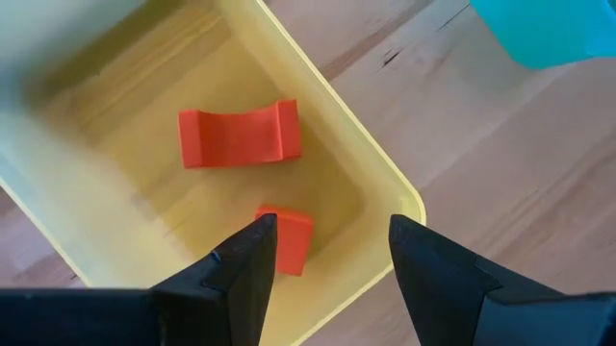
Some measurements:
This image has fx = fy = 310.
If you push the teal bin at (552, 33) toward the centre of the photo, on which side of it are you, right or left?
Right
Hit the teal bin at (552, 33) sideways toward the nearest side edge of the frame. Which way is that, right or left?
Right
